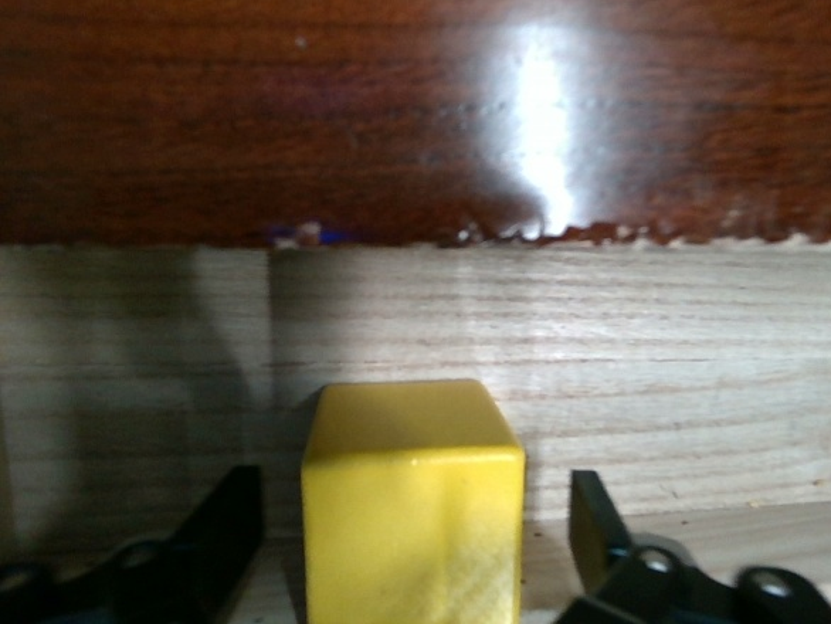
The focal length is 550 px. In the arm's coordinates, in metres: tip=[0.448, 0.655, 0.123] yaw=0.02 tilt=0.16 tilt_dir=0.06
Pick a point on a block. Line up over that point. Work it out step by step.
Block: at (414, 467)
Spot straight below the gripper: (421, 485)
Offset right in the picture ≈ -0.005 m
Offset up in the picture ≈ 0.024 m
Picture right, in the arm's axes = (cos(yaw), sin(yaw)) = (cos(0.02), sin(0.02)) = (1.000, 0.020)
Picture up, in the arm's axes = (-sin(yaw), cos(yaw)) = (-0.020, 1.000)
Move = offset right × picture right + offset up × picture up = -0.005 × (1.000, 0.020) + 0.024 × (-0.020, 1.000) = (-0.005, 0.024) m
New position = tip + move = (0.448, 0.655) + (-0.005, 0.024) = (0.443, 0.679) m
Length of the move = √((-0.005)² + 0.024²) = 0.025 m
Lined up before moving (within 0.02 m)? 0.025 ≥ 0.02, so no
